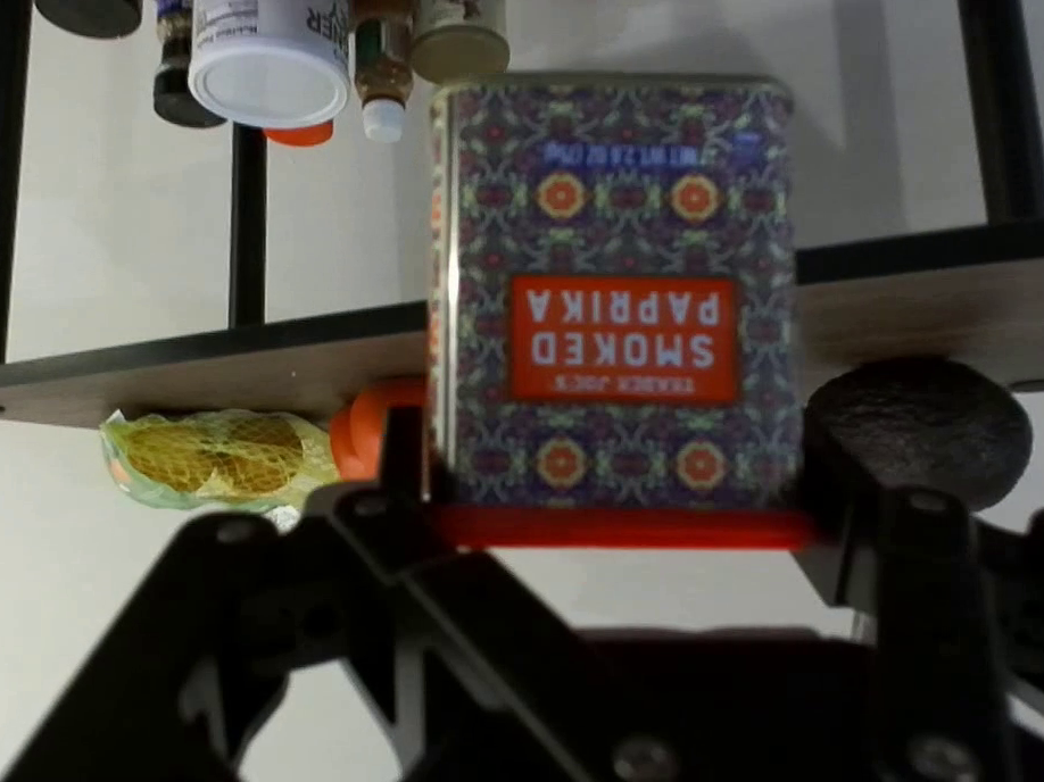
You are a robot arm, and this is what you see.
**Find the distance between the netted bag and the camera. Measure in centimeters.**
49.6 centimeters

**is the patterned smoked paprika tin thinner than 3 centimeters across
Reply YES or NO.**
NO

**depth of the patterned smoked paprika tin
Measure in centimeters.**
13.9 centimeters

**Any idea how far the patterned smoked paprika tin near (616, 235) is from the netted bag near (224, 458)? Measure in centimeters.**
39.8 centimeters

